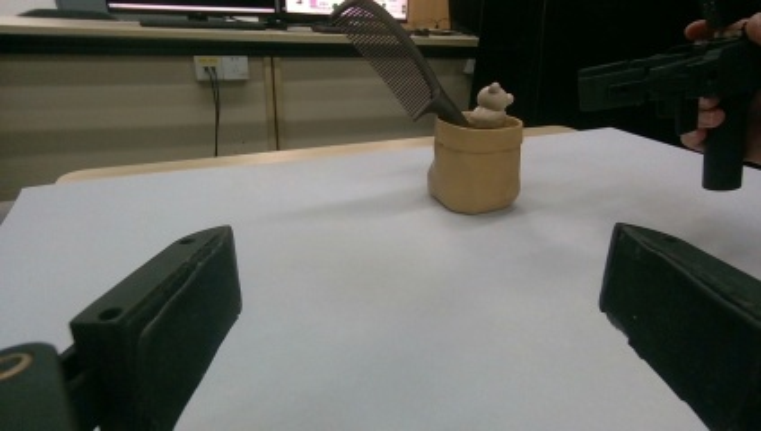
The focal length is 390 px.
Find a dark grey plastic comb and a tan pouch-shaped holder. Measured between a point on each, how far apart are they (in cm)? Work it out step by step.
Dark grey plastic comb: at (379, 38), depth ≈ 31.2 cm
Tan pouch-shaped holder: at (474, 173), depth ≈ 33.2 cm
Difference in the image plane ≈ 13.3 cm
Depth difference = 33.2 - 31.2 = 2.0 cm
Total distance = √(difference in the image plane² + depth difference²) = √(13.3² + 2.0²) = 13.4 cm
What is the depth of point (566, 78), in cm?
126.2
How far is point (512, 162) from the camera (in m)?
0.339
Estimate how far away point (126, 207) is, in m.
0.327
